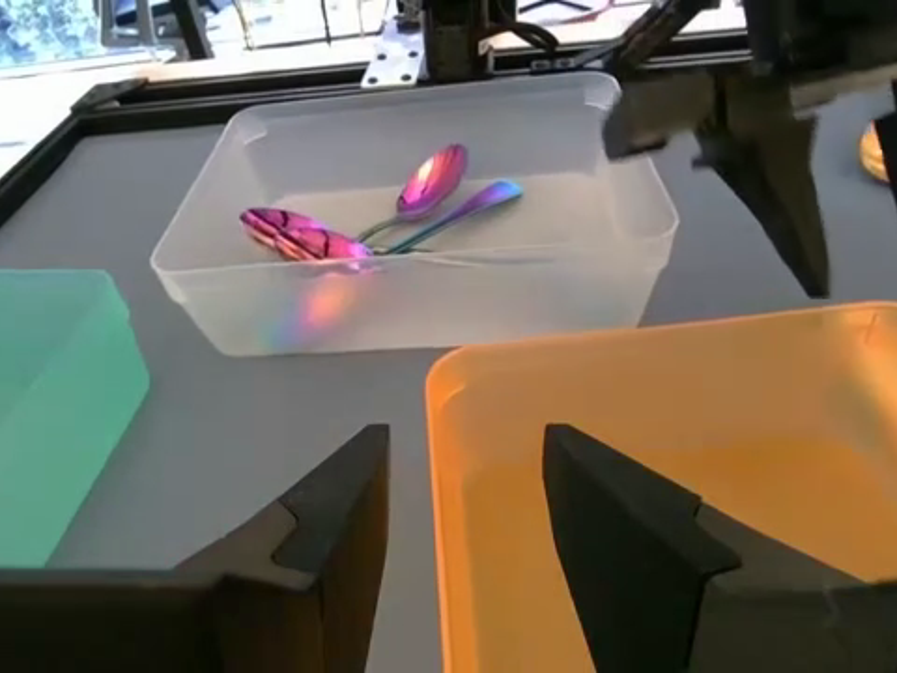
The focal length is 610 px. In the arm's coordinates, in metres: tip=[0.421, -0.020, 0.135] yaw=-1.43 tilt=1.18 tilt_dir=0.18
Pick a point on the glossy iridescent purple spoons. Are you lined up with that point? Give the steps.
Glossy iridescent purple spoons: pixel (432, 180)
Going straight down, the gripper lands: below the picture
Gap right in the picture ≈ -0.006 m
Gap up in the picture ≈ 0.302 m
Picture right, in the arm's axes = (cos(yaw), sin(yaw)) = (cos(-1.43), sin(-1.43)) = (0.140, -0.990)
Picture up, in the arm's axes = (-sin(yaw), cos(yaw)) = (0.990, 0.140)
Move = gap right × picture right + gap up × picture up = -0.006 × (0.140, -0.990) + 0.302 × (0.990, 0.140) = (0.298, 0.048) m
Target = tip + move = (0.421, -0.020) + (0.298, 0.048) = (0.719, 0.028) m
Length of the move = √(0.298² + 0.048²) = 0.302 m
Lined up (within 0.02 m)? 0.302 ≥ 0.02, so no
